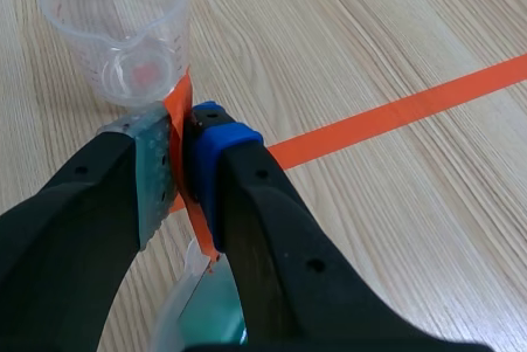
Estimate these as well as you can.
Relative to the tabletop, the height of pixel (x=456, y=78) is 0.0 cm.
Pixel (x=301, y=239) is 21.2 cm above the tabletop.
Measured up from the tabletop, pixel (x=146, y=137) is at 19.0 cm.
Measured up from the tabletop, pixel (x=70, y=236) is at 20.7 cm.
